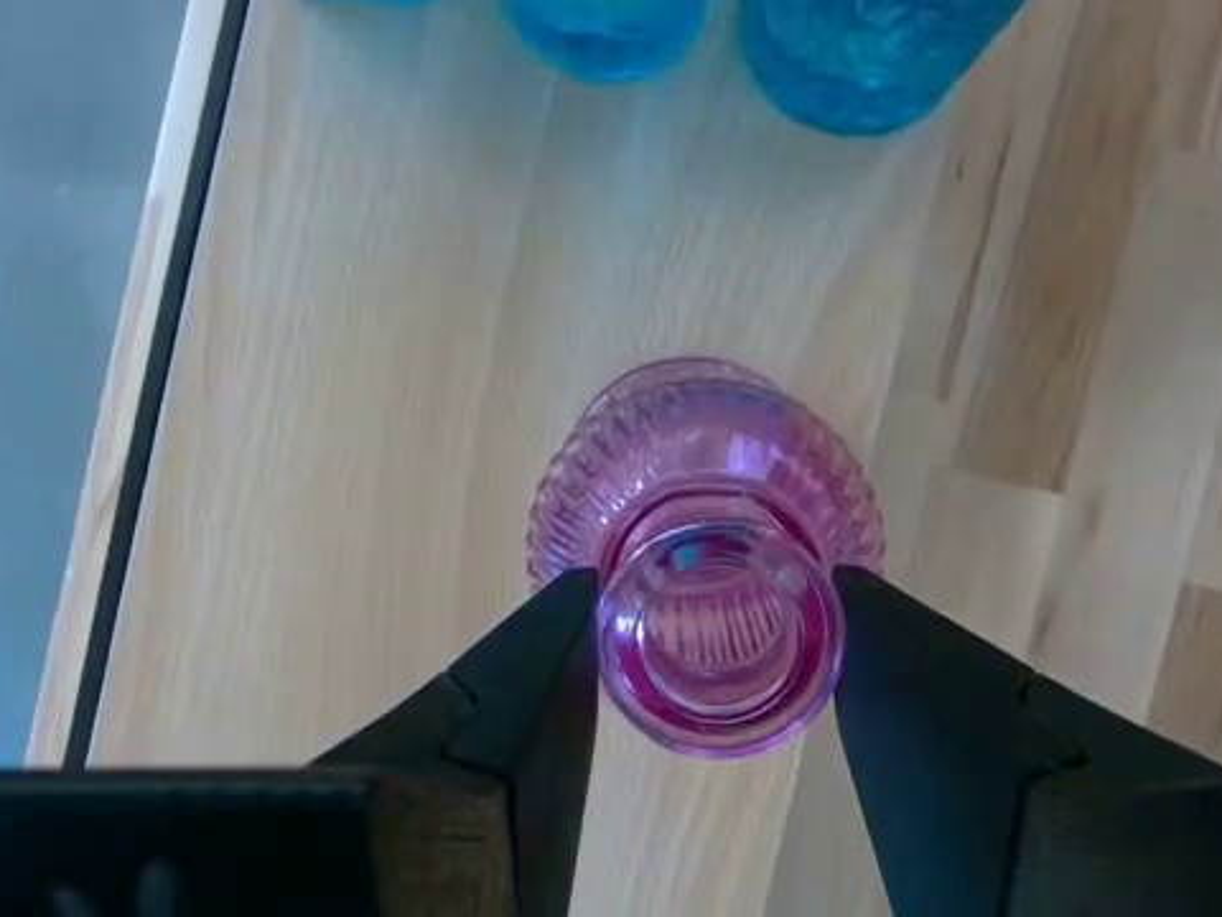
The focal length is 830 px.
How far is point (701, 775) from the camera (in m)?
0.223
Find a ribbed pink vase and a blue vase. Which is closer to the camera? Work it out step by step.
Ribbed pink vase: at (703, 492), depth: about 10.4 cm
Blue vase: at (612, 39), depth: about 20.6 cm
Depths: 10.4 < 20.6
Closer: ribbed pink vase
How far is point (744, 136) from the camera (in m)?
0.213
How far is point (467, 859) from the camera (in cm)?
4.8
